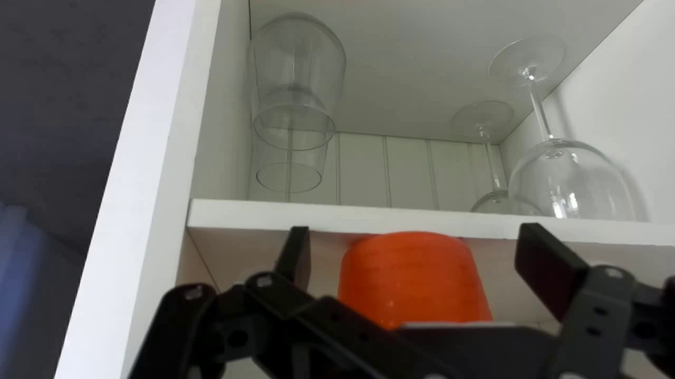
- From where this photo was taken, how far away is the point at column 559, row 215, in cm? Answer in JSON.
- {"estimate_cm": 33.4}
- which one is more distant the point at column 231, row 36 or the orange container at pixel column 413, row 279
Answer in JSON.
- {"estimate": "point at column 231, row 36"}
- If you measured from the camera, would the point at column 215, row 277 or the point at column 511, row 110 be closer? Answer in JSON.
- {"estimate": "point at column 215, row 277"}
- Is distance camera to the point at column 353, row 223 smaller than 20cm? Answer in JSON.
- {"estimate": true}
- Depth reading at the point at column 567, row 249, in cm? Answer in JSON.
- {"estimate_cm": 13.0}
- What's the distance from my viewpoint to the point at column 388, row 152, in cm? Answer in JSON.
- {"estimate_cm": 53.0}
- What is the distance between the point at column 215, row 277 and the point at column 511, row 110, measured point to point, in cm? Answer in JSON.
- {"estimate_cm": 42.1}
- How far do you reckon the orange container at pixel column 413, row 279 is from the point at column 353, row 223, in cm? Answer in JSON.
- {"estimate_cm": 3.4}
